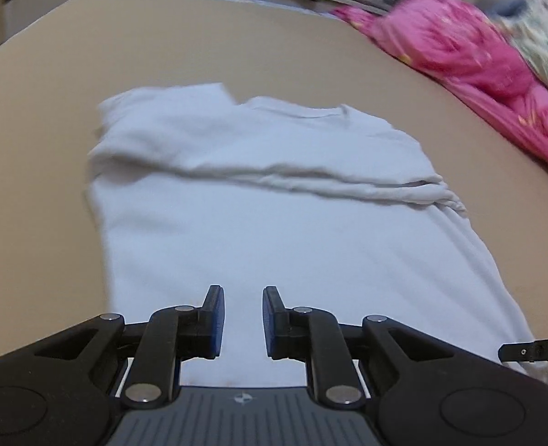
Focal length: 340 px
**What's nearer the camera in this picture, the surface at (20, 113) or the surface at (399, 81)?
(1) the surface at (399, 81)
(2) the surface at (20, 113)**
2

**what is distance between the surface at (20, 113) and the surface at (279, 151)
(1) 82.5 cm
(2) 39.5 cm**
2

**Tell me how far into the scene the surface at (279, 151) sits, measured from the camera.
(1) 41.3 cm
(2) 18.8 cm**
1

